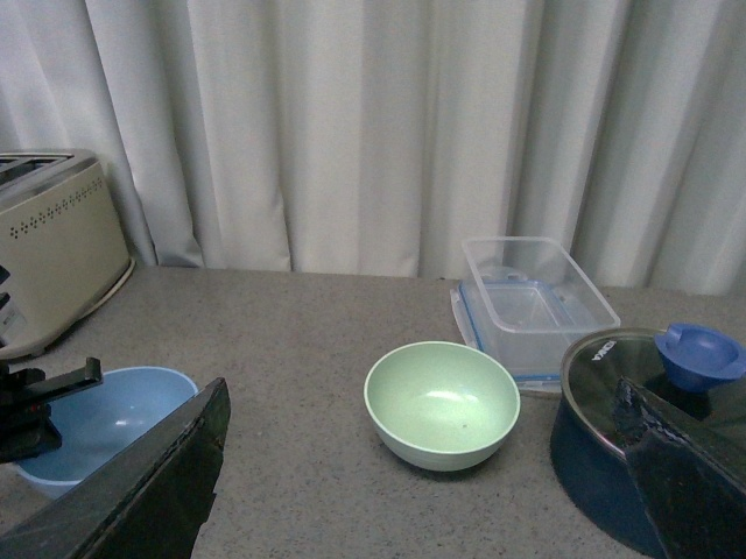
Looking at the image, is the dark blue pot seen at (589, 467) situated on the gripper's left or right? right
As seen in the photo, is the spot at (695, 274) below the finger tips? no
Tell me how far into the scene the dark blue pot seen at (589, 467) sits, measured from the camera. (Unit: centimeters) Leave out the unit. 33.7
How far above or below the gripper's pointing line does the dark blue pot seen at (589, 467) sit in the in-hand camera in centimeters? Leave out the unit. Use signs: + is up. -21.5
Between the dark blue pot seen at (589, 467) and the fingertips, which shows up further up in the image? the fingertips
